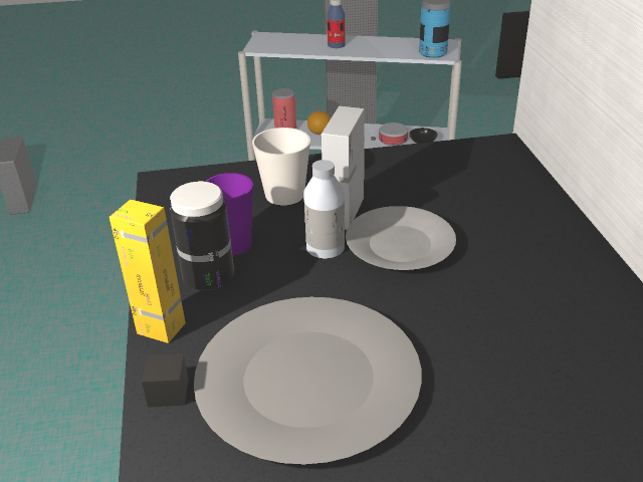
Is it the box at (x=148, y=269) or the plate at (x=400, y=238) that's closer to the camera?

The box

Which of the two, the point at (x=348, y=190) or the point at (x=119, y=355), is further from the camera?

The point at (x=119, y=355)

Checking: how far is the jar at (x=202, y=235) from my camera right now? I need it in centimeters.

92.8 cm

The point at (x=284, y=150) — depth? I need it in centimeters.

117.4 cm

